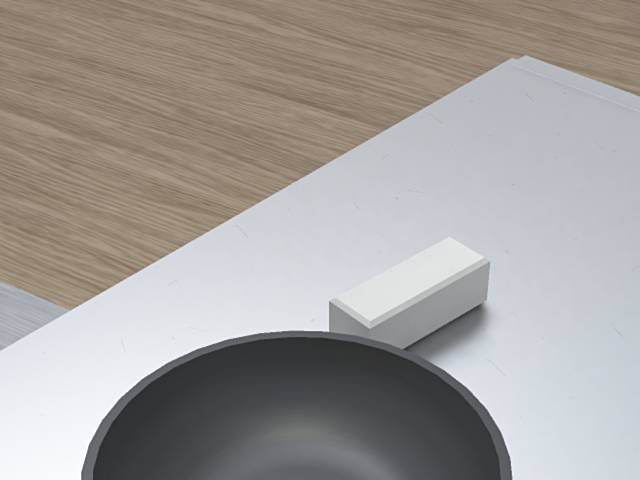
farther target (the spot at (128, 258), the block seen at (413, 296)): the spot at (128, 258)
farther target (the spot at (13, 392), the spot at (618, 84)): the spot at (618, 84)
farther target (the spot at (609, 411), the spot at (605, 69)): the spot at (605, 69)
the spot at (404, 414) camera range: 36.5 cm
